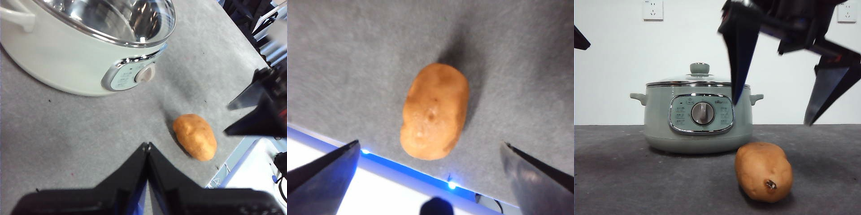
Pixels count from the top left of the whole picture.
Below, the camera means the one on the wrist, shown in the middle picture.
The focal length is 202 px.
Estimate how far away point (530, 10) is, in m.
0.184
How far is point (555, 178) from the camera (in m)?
0.070
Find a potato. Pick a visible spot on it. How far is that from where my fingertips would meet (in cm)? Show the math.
Where the fingertips would meet: at (435, 155), depth ≈ 12.3 cm
Potato: at (435, 112), depth ≈ 15.9 cm
Ahead = object depth - fingertip depth = 15.9 - 12.3 = 3.6 cm
Right of the fingertips ≈ 0.0 cm
Down from the fingertips ≈ -2.5 cm
Straight-line distance = sqrt(ahead^2 + right^2 + down^2) = sqrt(3.6^2 + 0.0^2 + (-2.5)^2) = 4.4 cm
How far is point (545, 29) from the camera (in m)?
0.184
